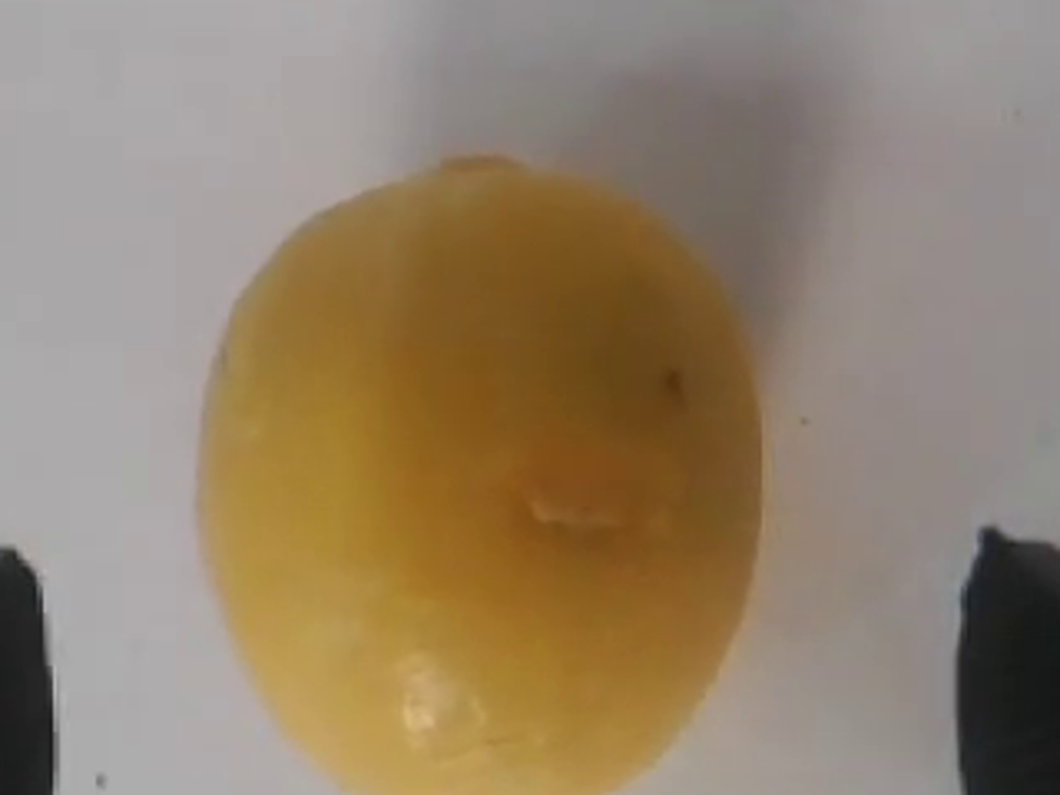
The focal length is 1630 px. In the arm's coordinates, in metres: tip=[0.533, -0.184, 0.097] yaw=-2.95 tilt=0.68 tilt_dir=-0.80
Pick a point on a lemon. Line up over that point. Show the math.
Lemon: pixel (485, 488)
Spot straight below the gripper: (658, 632)
Offset right in the picture ≈ -0.013 m
Offset up in the picture ≈ 0.013 m
Picture right, in the arm's axes = (cos(yaw), sin(yaw)) = (cos(-2.95), sin(-2.95)) = (-0.982, -0.190)
Picture up, in the arm's axes = (-sin(yaw), cos(yaw)) = (0.190, -0.982)
Move = offset right × picture right + offset up × picture up = -0.013 × (-0.982, -0.190) + 0.013 × (0.190, -0.982) = (0.015, -0.010) m
Goal = tip + move = (0.533, -0.184) + (0.015, -0.010) = (0.548, -0.194) m
Distance to move = √(0.015² + (-0.010)²) = 0.018 m
Lined up to begin with (within 0.02 m)? 0.018 < 0.02, so yes
